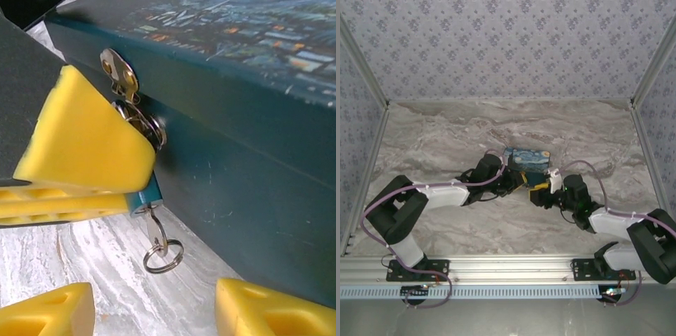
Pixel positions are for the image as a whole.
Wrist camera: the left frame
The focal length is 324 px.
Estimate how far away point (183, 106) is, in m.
0.082
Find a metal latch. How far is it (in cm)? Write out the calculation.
Pixel: (120, 73)
Edges: (106, 47), (134, 99)
Apparent size = √((134 - 106)² + (99 - 47)²) = 59 px
Actual size ≈ 1.8 cm
Depth = focal length × actual size / apparent size = 324 × 1.8 / 59 = 9.9 cm
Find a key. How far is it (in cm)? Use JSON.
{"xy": [149, 219], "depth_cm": 10.9}
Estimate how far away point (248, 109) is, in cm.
6.2
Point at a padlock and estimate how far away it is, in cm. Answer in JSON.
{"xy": [147, 195], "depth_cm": 10.3}
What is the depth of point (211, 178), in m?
0.099
